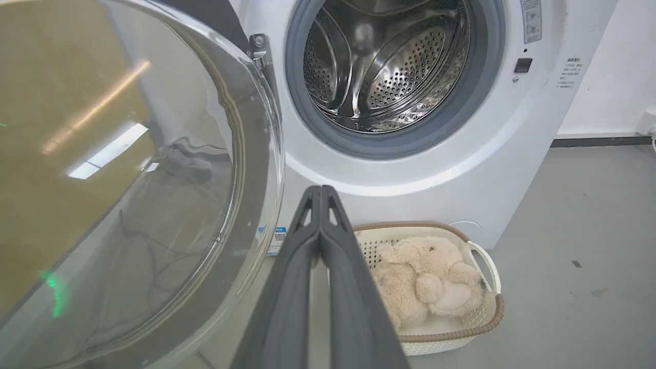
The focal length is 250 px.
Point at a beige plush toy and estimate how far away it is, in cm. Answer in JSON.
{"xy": [431, 276], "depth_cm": 47.7}
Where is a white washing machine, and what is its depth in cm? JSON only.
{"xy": [435, 169], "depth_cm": 50.9}
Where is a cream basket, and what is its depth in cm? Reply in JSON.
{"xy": [486, 318], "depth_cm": 42.3}
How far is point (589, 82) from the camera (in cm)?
86.2
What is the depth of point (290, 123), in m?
0.456
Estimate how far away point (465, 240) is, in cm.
52.9
